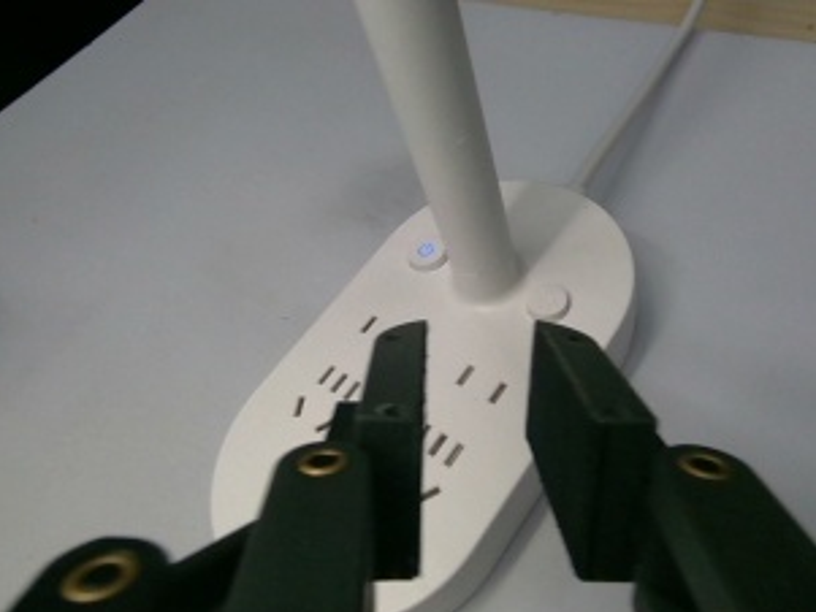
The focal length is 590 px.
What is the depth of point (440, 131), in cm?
14.9
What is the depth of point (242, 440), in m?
0.20
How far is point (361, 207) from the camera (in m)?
0.30
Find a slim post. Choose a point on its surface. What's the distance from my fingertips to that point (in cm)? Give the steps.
Where the fingertips would meet: pixel (465, 359), depth ~ 11.2 cm
Slim post: pixel (443, 134), depth ~ 14.9 cm
Forward = object depth - fingertip depth = 14.9 - 11.2 = 3.7 cm
Right of the fingertips ~ -0.3 cm
Down from the fingertips ~ -5.5 cm
Total distance = sqrt(forward**2 + right**2 + down**2) = sqrt(3.7**2 + (-0.3)**2 + (-5.5)**2) = 6.6 cm
